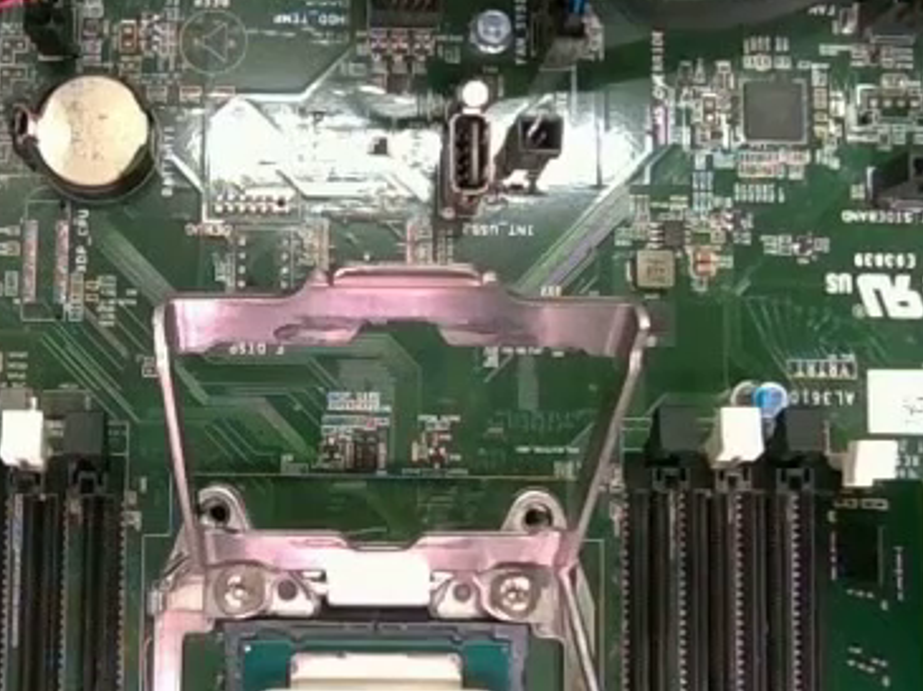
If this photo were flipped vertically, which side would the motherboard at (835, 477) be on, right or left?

Right.

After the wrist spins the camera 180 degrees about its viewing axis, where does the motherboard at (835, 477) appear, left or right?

Left.

